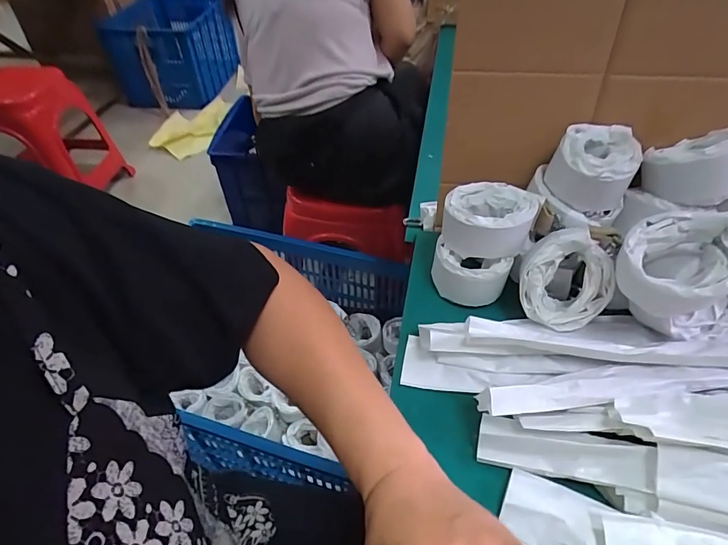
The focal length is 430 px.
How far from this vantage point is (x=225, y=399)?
110.8 cm

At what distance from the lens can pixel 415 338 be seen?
0.46m

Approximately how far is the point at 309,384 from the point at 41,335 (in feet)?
0.59

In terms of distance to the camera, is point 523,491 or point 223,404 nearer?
point 523,491

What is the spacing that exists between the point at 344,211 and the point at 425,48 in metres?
0.71

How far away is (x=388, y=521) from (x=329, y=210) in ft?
2.86

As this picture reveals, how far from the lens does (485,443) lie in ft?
1.23

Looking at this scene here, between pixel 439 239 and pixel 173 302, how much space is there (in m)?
0.33

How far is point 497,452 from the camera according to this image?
1.223 feet

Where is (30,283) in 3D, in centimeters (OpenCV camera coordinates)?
(-13.4, 0.4, 17.2)

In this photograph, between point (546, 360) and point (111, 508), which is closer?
point (111, 508)

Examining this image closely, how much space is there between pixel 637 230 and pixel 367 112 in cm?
61.5

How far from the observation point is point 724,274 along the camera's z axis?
0.36m

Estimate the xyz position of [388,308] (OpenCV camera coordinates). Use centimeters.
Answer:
(6.3, 9.5, 112.4)

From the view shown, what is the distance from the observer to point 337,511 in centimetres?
49.8

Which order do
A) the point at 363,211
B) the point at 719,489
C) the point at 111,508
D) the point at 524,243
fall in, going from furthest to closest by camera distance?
the point at 363,211
the point at 524,243
the point at 719,489
the point at 111,508

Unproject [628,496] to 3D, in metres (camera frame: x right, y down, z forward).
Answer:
(0.208, 0.176, 0.338)

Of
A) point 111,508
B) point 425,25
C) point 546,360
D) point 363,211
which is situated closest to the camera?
point 111,508

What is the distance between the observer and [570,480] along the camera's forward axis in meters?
0.36

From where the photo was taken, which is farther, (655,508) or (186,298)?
(655,508)

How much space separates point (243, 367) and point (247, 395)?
78mm

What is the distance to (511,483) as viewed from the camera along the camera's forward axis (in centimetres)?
36.3

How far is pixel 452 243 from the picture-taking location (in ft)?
1.58
